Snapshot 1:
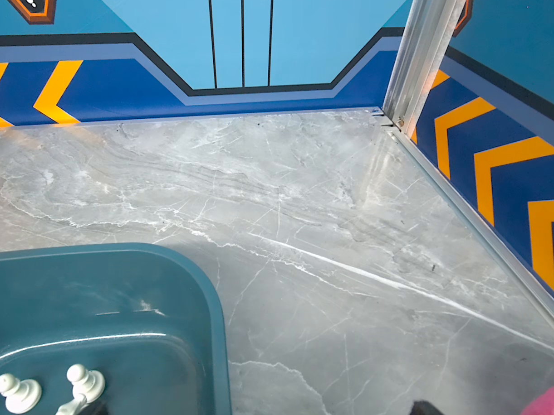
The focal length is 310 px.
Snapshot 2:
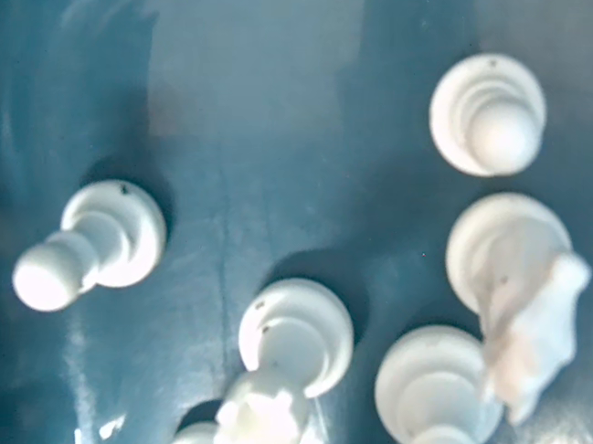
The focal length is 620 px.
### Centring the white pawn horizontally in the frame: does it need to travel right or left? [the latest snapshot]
right

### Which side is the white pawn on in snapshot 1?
left

